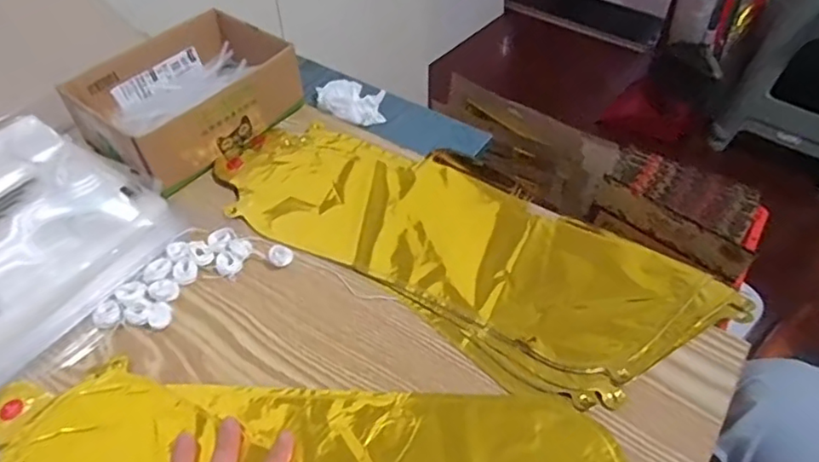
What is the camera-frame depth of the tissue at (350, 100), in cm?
63.2
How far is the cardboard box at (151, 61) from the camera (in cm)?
58.3
